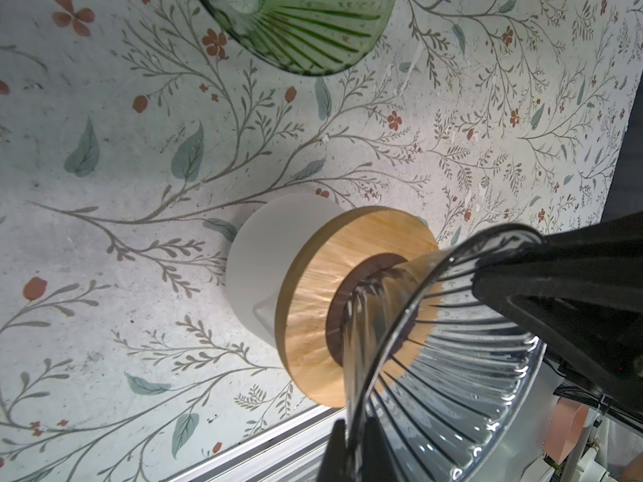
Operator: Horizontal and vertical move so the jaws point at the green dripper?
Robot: 16 mm to the left and 114 mm up.
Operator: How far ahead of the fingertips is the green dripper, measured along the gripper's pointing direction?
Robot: About 107 mm.
